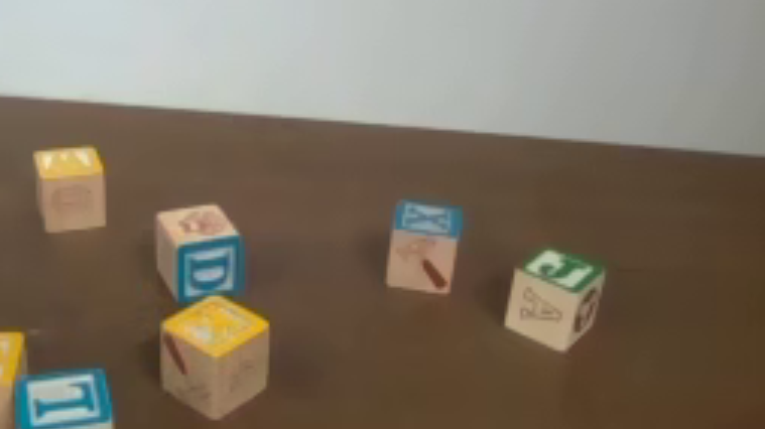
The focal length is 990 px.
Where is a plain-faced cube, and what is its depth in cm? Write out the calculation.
Pixel: (560, 282)
Opposite edges: (543, 343), (565, 255)
Size in pixels = √((565 − 543)² + (343 − 255)²) = 91 px
True size ≈ 3.9 cm
Depth = focal length × true size / size in pixels = 990 × 3.9 / 91 = 42.4 cm
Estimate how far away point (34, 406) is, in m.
0.324
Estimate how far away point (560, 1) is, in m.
0.585
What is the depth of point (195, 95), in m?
0.624
